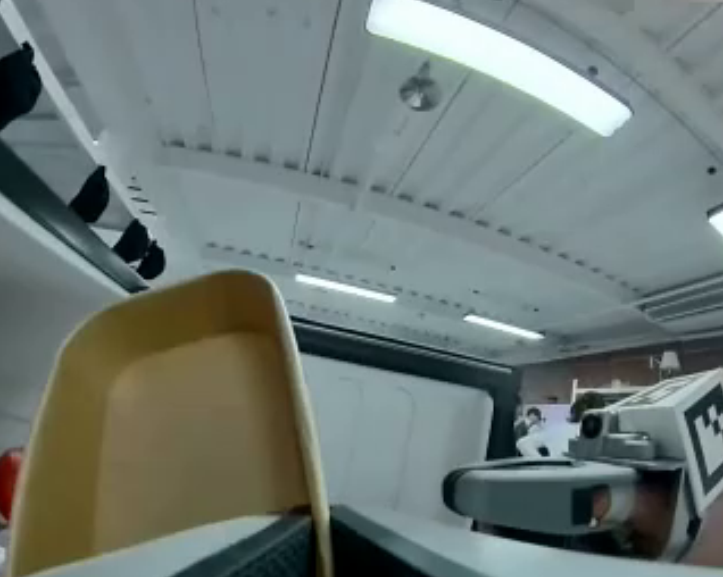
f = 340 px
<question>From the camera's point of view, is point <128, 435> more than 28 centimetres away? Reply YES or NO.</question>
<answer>NO</answer>
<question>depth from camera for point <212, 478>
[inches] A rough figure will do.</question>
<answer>Looks like 5 inches.</answer>
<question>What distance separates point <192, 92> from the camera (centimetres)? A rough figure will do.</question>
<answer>Approximately 215 centimetres.</answer>
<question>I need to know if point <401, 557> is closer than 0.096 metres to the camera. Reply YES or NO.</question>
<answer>YES</answer>
